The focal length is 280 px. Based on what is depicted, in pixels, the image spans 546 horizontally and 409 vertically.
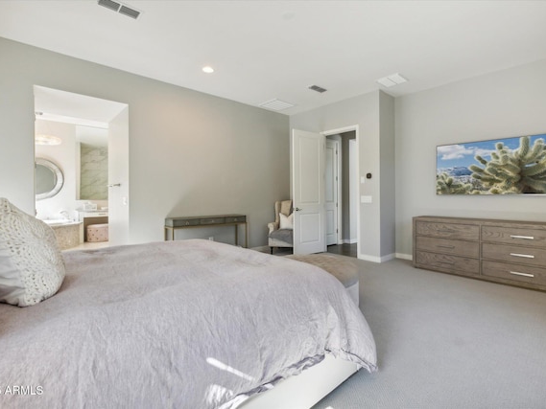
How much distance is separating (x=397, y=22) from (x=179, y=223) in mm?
3610

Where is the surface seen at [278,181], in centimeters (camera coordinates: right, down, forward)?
(13, -47, 584)

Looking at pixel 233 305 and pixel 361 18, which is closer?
pixel 233 305

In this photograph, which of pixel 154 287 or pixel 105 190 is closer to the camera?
pixel 154 287

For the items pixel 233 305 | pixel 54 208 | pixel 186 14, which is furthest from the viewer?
pixel 54 208

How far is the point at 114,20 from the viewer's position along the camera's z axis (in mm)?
2770

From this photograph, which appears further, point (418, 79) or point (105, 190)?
point (105, 190)

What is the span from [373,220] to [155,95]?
386cm

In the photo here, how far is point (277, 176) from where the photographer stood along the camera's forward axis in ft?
19.1

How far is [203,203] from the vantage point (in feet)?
15.6

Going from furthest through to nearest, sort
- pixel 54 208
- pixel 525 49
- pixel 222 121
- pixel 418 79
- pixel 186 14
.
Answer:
pixel 54 208
pixel 222 121
pixel 418 79
pixel 525 49
pixel 186 14

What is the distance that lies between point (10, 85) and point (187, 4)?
2260 mm

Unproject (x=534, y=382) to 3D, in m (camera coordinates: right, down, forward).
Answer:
(1.53, 1.04, 1.61)

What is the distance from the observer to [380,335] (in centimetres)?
218

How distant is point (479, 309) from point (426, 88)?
11.1ft

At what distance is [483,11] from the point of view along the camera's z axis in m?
2.53

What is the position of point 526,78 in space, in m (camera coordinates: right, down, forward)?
(3.24, -1.62, 3.54)

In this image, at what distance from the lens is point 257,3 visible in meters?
2.48

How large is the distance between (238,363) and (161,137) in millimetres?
3894

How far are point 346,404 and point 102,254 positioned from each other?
1.81 m

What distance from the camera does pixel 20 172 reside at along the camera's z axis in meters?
3.24

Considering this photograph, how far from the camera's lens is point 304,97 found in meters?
4.88

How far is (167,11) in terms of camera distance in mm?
2606
